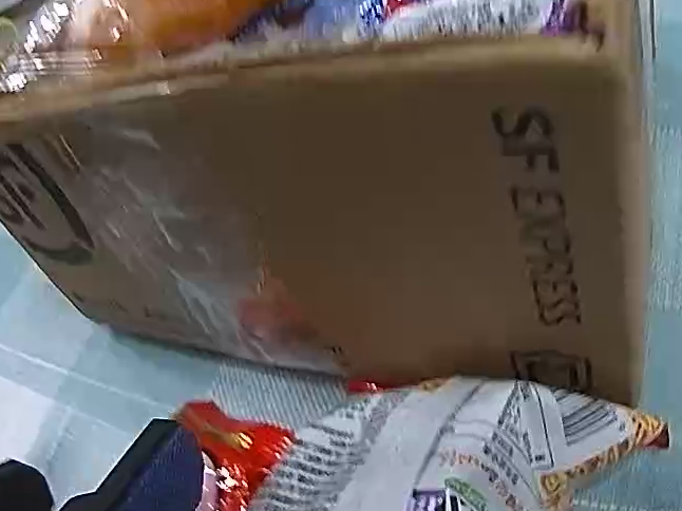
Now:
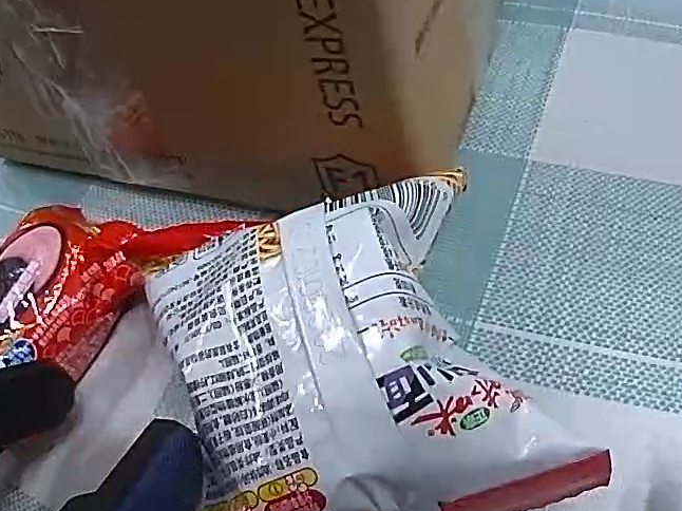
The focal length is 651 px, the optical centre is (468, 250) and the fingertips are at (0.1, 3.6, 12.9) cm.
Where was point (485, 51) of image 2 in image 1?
[653, 178]
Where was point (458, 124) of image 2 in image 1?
[646, 279]
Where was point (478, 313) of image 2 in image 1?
out of view
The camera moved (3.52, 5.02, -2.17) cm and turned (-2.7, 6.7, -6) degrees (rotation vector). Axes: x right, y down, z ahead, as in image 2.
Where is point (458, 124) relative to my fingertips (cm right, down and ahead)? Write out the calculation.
Match in image 1: (646, 279)
Lens distortion: small
Without the rotation = (646, 279) rotated by (2.7, -6.7, 6) degrees = (564, 262)
Shift in y = 262 − 124 = 138 px
Pixels from centre = 262 − 250 = 12 px
Depth = (focal length × move down − pixels from centre × move ahead) / shift = (651 × 5.02 − 12 × (-2.17)) / 138 = (3268.02 − (-26.04)) / 138 = 3294.06 / 138 = 23.9 cm
Right of the camera = (x − centre x) × depth / focal length = (458 − 468) × 23.9 / 651 = -0.4 cm
Down from the camera = (y − centre y) × depth / focal length = (124 − 250) × 23.9 / 651 = -4.6 cm
Offset = (right, down, depth) − fingertips = (-0.4, -4.6, 23.9) − (0.1, 3.6, 12.9) = (-0.5, -8.2, 11.0) cm
Would closing now pinch that exact spot? no
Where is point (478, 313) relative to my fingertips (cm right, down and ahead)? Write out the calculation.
Match in image 1: out of view, so can't triangulate
Estimated depth ≈ 19.6 cm
Right of the camera = (x − centre x) × depth / focal length = (478 − 468) × 19.6 / 651 = 0.3 cm
Down from the camera = (y − centre y) × depth / focal length = (313 − 250) × 19.6 / 651 = 1.9 cm
Offset = (right, down, depth) − fingertips = (0.3, 1.9, 19.6) − (0.1, 3.6, 12.9) = (0.2, -1.7, 6.7) cm
Would closing now pinch that exact spot? no
